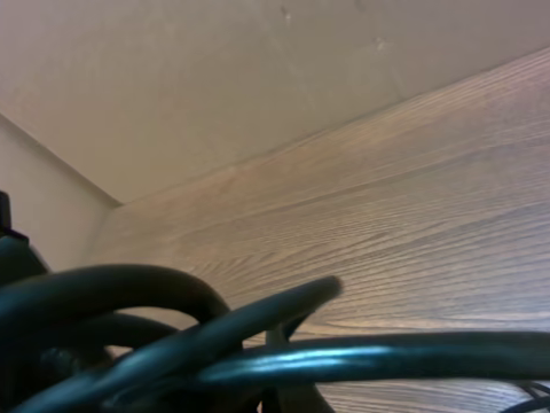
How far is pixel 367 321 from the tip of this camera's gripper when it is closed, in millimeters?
382

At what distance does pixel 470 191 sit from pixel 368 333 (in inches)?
8.45

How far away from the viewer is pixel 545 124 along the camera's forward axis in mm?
461

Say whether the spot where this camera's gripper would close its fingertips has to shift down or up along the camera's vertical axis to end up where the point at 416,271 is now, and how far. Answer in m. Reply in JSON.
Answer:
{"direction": "down", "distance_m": 0.042}

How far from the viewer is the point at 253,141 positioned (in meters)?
0.772

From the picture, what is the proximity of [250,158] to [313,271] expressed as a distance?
1.163 feet

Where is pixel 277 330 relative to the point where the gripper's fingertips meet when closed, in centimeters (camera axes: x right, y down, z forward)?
(0.5, -0.6, -0.9)

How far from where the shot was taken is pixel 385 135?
60.9 centimetres

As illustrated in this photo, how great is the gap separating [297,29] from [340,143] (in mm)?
203

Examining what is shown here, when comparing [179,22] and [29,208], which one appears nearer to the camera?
[179,22]

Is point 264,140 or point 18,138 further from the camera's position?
point 18,138

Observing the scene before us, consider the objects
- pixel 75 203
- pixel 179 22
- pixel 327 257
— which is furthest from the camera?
pixel 75 203

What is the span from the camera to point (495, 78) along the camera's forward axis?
0.546m

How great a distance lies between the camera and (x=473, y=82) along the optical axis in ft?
1.858

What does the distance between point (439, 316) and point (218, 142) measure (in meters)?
0.552

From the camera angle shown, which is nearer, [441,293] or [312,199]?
[441,293]

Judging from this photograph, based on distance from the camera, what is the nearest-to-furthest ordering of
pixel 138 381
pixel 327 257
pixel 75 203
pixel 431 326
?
pixel 138 381 → pixel 431 326 → pixel 327 257 → pixel 75 203

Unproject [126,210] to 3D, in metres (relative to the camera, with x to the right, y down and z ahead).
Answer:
(-0.424, 0.012, 1.041)

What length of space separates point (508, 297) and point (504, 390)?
8.8 cm

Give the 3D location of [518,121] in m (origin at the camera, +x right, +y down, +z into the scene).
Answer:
(0.311, -0.109, 0.486)

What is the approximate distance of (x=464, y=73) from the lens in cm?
58.1

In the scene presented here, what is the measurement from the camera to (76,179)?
1.042 meters

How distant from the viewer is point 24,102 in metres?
0.799

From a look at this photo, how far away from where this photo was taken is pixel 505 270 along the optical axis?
0.394 m

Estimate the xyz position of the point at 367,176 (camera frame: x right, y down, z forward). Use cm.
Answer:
(14.2, -4.7, 58.2)

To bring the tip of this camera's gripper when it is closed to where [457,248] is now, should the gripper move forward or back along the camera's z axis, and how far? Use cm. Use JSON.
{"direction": "forward", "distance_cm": 34.0}

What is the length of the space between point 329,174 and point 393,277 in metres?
0.228
